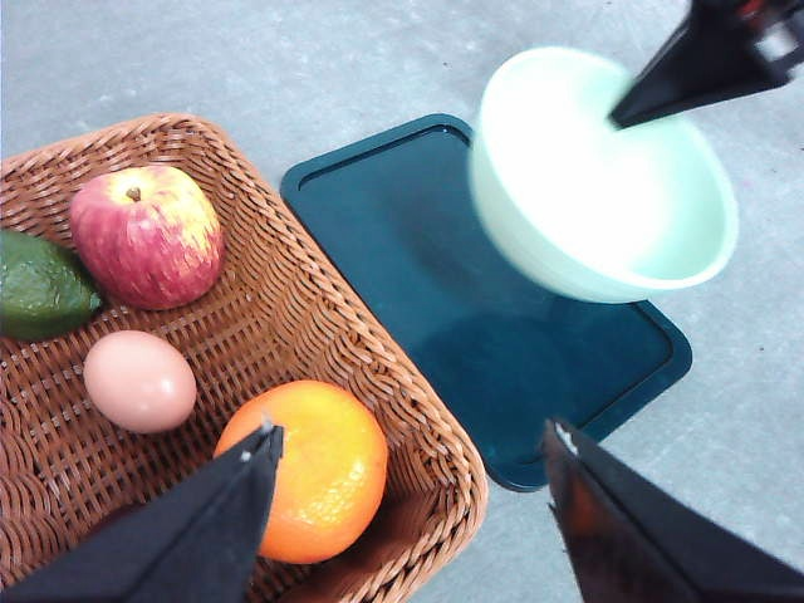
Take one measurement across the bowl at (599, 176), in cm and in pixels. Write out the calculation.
Real span ≈ 13.9 cm
Edge pixels: (482, 97), (709, 279)
Span in the image = √((709 - 482)² + (279 - 97)²) = 291 px
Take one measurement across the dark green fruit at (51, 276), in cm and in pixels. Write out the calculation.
Real span ≈ 4.9 cm
Edge pixels: (51, 241), (51, 337)
Span in the image = 337 - 241 = 96 px
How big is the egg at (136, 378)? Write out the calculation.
Real span ≈ 5.7 cm
Edge pixels: (98, 341), (182, 424)
Span in the image = √((182 - 98)² + (424 - 341)²) = 118 px
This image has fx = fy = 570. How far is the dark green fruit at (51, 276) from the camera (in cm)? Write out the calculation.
Distance from the camera = focal length · real span / span in the image = 570 · 4.9 / 96 = 29.1 cm
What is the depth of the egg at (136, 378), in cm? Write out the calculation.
Distance from the camera = focal length · real span / span in the image = 570 · 5.7 / 118 = 27.5 cm
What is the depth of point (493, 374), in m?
0.348
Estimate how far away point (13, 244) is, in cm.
28.2
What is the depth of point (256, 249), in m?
0.331
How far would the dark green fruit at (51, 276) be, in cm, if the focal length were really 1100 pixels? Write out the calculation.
Distance from the camera = focal length · real span / span in the image = 1100 · 4.9 / 96 = 56.1 cm
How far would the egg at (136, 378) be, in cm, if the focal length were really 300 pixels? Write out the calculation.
Distance from the camera = focal length · real span / span in the image = 300 · 5.7 / 118 = 14.5 cm
